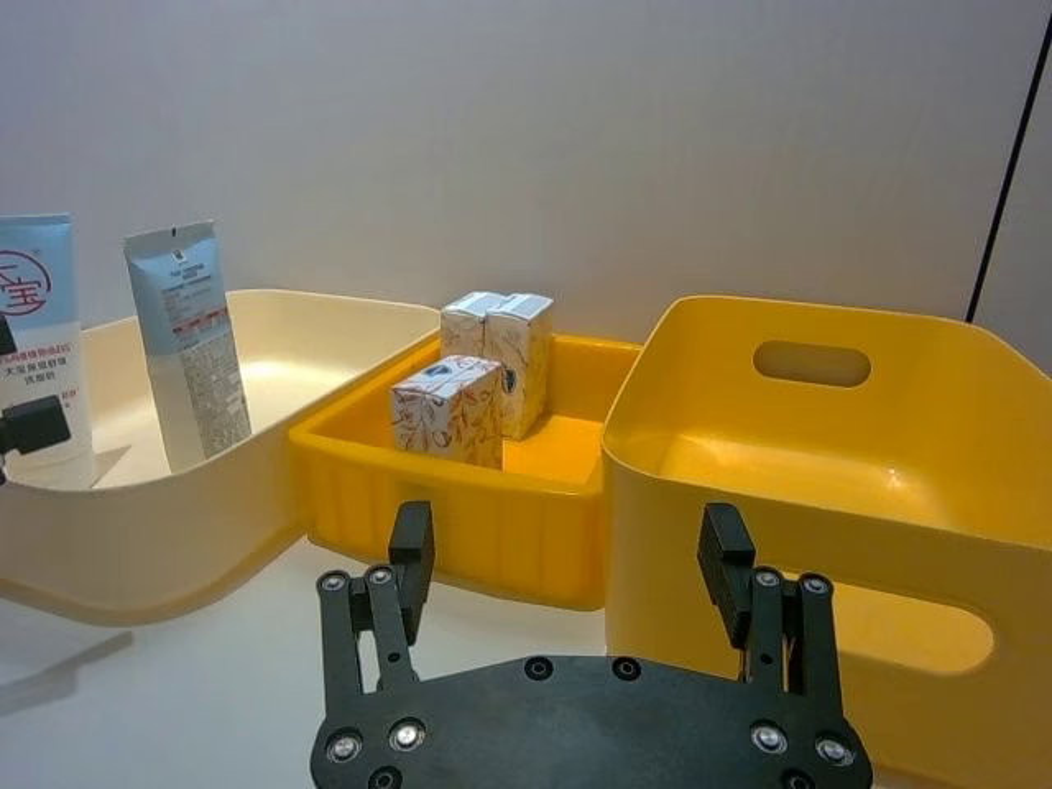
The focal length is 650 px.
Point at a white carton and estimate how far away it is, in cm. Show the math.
Pixel: (520, 321)
Edge pixels: (511, 438), (520, 295)
Span in pixels = √((520 − 511)² + (438 − 295)²) = 143 px
Real span ≈ 11.0 cm
Depth = focal length × real span / span in pixels = 650 × 11.0 / 143 = 50.0 cm
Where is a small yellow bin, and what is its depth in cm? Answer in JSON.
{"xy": [520, 530], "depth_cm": 32.5}
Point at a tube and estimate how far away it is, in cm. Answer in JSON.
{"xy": [173, 263], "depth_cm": 35.1}
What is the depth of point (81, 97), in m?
0.63
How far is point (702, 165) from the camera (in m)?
0.46
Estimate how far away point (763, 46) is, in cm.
42.1
